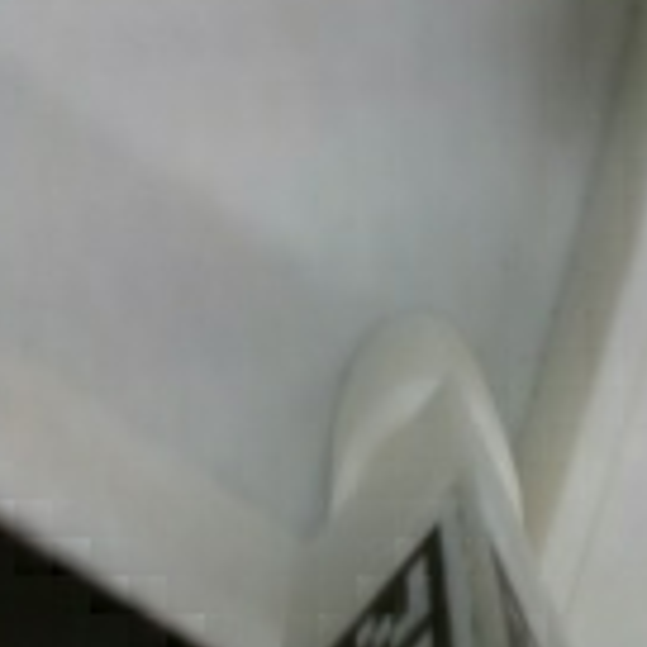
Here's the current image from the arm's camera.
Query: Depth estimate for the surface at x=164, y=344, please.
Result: It's roughly 150 mm from the lens.
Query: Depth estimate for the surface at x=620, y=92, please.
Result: It's roughly 136 mm from the lens.
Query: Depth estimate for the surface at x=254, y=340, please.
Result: It's roughly 149 mm from the lens.
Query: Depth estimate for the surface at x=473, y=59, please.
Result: It's roughly 139 mm from the lens.
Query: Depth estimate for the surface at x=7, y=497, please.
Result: It's roughly 136 mm from the lens.
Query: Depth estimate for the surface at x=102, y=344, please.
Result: It's roughly 151 mm from the lens.
